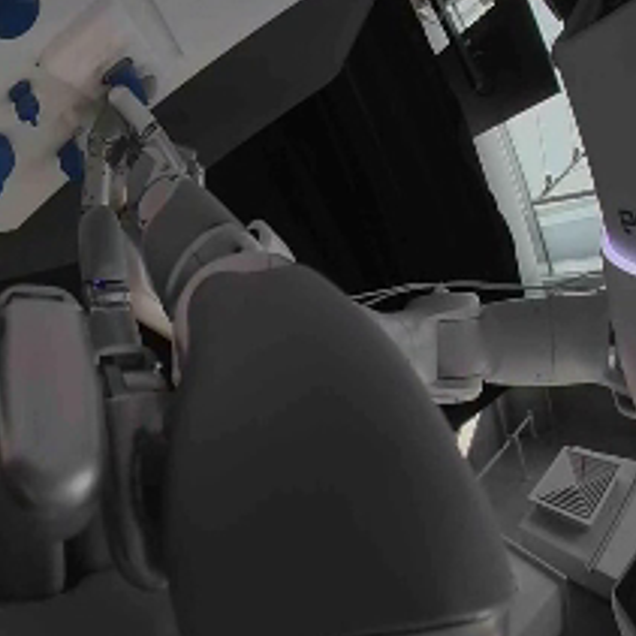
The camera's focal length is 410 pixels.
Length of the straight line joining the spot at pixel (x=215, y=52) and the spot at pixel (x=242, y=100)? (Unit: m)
0.202
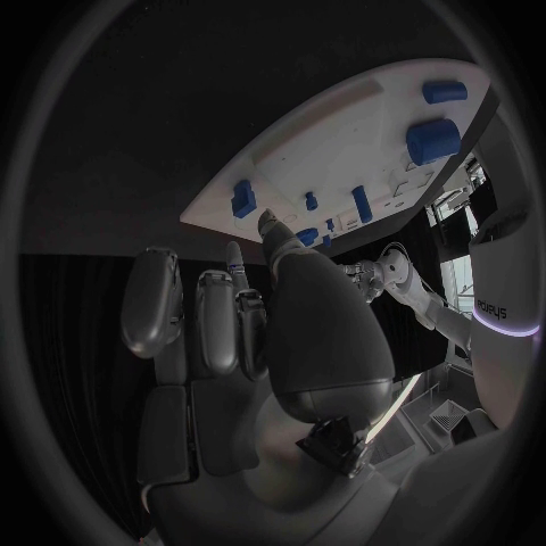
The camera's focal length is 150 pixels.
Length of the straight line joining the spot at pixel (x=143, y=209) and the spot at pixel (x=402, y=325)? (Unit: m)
1.764
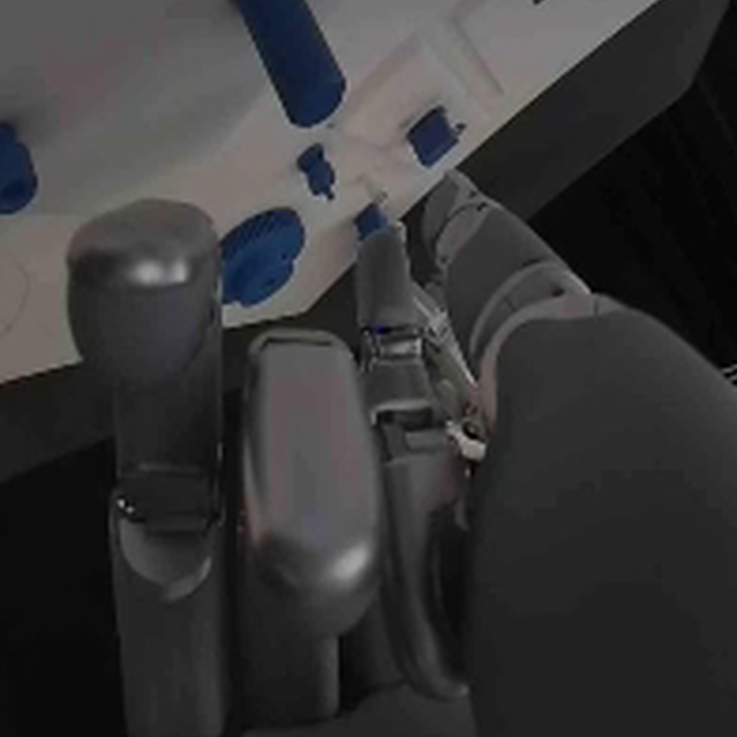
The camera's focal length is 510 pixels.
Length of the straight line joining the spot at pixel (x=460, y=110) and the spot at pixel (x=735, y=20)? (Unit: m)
1.483
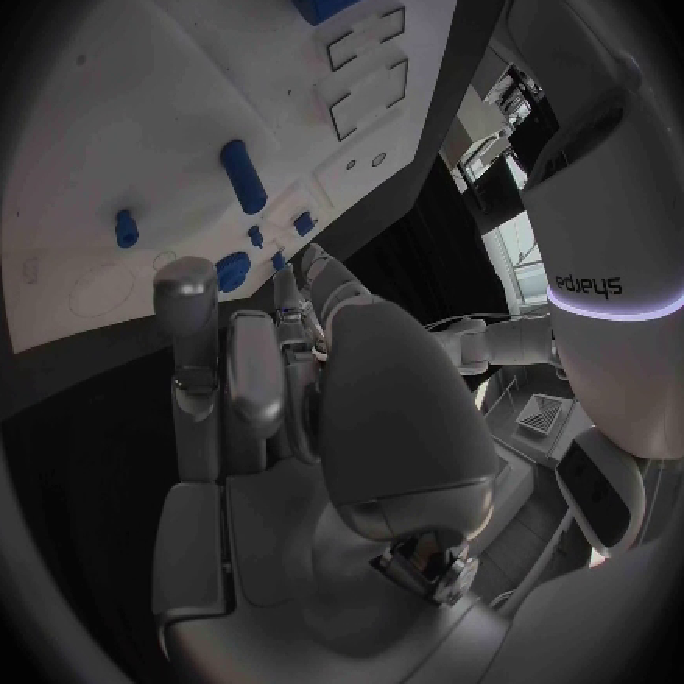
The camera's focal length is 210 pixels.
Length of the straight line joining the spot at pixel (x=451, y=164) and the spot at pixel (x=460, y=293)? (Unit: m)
0.803
